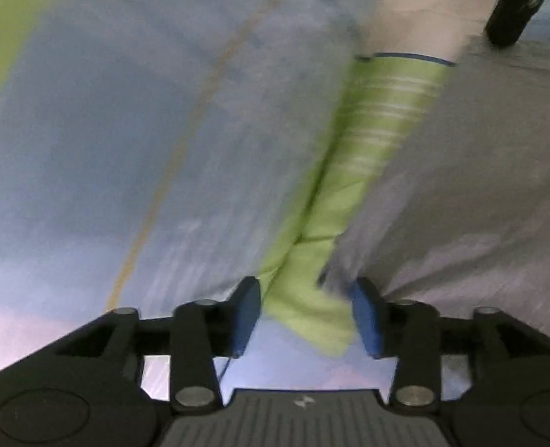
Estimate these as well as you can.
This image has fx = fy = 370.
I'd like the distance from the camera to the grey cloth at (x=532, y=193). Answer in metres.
approx. 0.115 m
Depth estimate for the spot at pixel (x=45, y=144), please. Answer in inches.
approx. 3.8 in
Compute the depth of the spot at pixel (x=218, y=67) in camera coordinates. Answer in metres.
approx. 0.128 m
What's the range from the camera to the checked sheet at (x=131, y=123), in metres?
approx. 0.113 m
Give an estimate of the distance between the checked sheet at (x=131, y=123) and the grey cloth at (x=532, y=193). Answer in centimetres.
approx. 14.4 cm
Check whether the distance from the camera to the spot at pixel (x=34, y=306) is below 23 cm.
yes
